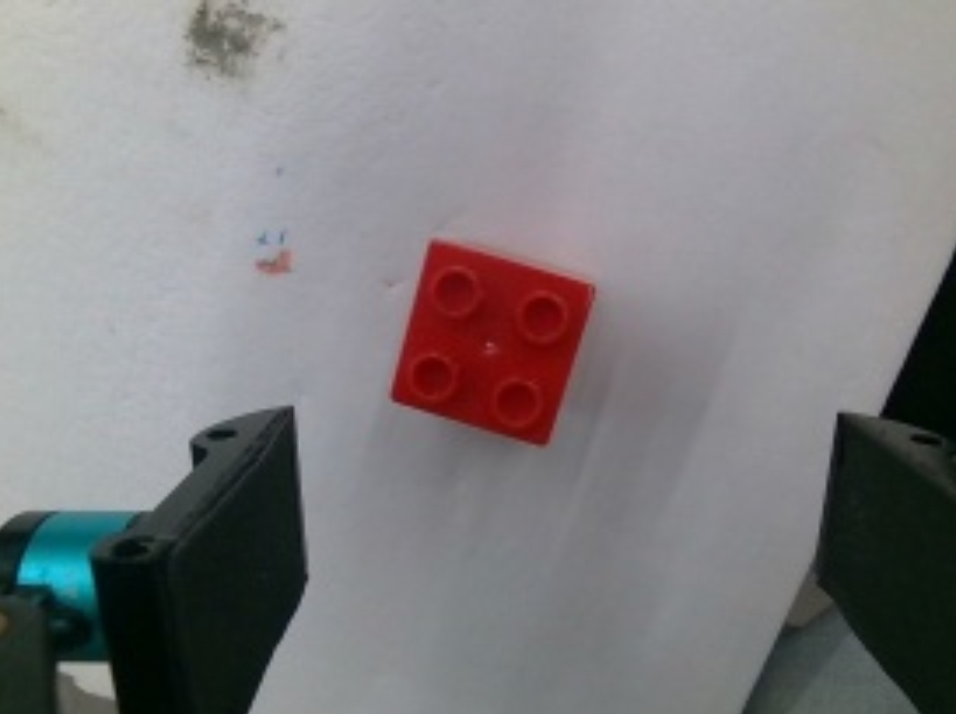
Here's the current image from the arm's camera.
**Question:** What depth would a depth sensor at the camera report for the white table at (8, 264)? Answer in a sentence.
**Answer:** From the lens, the white table at (8, 264) is about 7.5 inches away.

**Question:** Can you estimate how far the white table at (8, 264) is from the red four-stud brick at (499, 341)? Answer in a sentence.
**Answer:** The white table at (8, 264) lies at a distance from the red four-stud brick at (499, 341) of about 5.3 inches.

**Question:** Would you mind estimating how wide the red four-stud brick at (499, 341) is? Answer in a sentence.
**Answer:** Edge to edge, the red four-stud brick at (499, 341) spans 1.2 inches.

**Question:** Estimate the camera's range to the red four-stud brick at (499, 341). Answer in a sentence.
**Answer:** In this image, the depth of the red four-stud brick at (499, 341) is roughly 5.5 inches.

